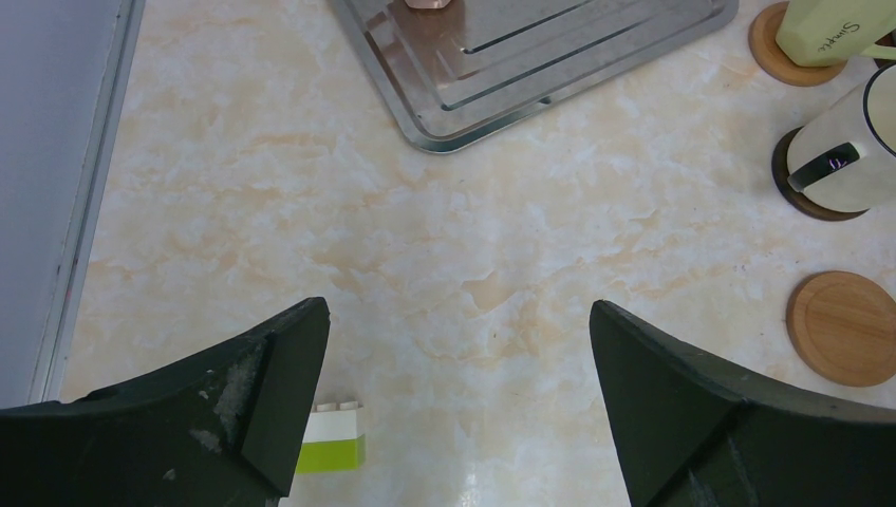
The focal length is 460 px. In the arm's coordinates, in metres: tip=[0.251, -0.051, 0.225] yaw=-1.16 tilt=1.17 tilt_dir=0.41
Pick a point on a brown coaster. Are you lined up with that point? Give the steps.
Brown coaster: at (841, 308)
Going straight down, the gripper lands at: (451, 360)
Offset right in the picture ≈ 0.310 m
Offset up in the picture ≈ 0.040 m
Picture right, in the arm's axes = (cos(yaw), sin(yaw)) = (cos(-1.16), sin(-1.16)) = (0.399, -0.917)
Picture up, in the arm's axes = (-sin(yaw), cos(yaw)) = (0.917, 0.399)
Move = offset right × picture right + offset up × picture up = 0.310 × (0.399, -0.917) + 0.040 × (0.917, 0.399) = (0.160, -0.268) m
New position = tip + move = (0.251, -0.051) + (0.160, -0.268) = (0.411, -0.319) m
Length of the move = √(0.160² + (-0.268)²) = 0.312 m
Lined up (within 0.02 m)? 0.312 ≥ 0.02, so no
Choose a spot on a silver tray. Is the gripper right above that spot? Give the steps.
Silver tray: at (477, 62)
Going straight down, the gripper lands at: (451, 360)
Offset right in the picture ≈ 0.022 m
Offset up in the picture ≈ 0.265 m
Picture right, in the arm's axes = (cos(yaw), sin(yaw)) = (cos(-1.16), sin(-1.16)) = (0.399, -0.917)
Picture up, in the arm's axes = (-sin(yaw), cos(yaw)) = (0.917, 0.399)
Move = offset right × picture right + offset up × picture up = 0.022 × (0.399, -0.917) + 0.265 × (0.917, 0.399) = (0.252, 0.086) m
New position = tip + move = (0.251, -0.051) + (0.252, 0.086) = (0.503, 0.035) m
Length of the move = √(0.252² + 0.086²) = 0.266 m
Lined up (within 0.02 m)? 0.266 ≥ 0.02, so no
